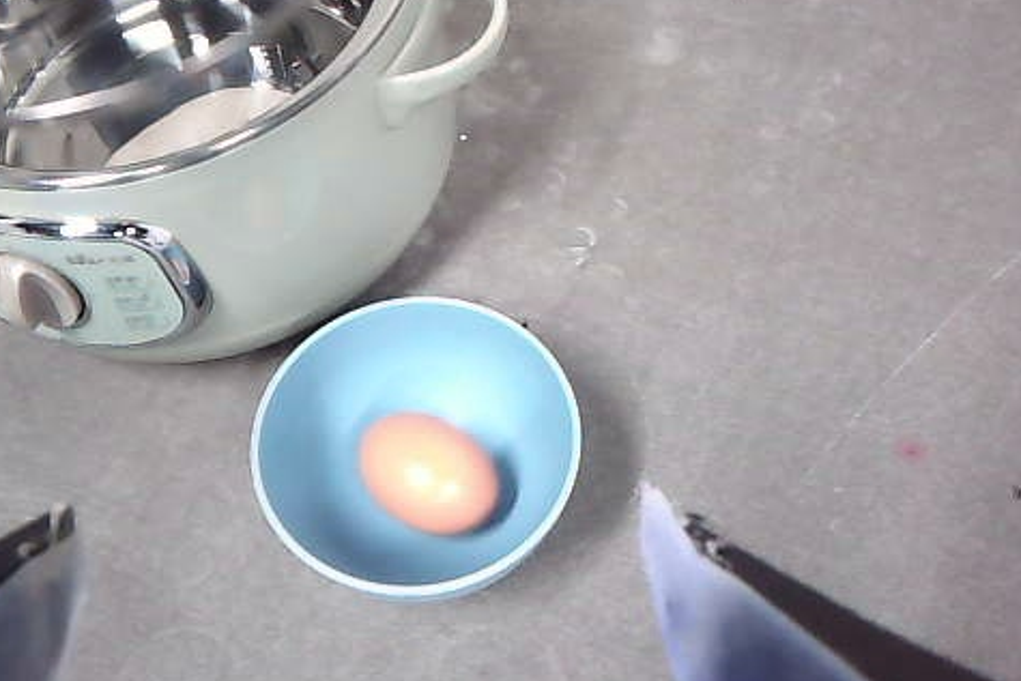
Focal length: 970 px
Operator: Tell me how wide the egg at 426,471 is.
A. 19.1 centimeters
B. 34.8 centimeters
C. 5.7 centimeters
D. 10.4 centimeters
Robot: C
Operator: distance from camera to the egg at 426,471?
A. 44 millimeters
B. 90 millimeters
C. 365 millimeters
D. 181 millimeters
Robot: C
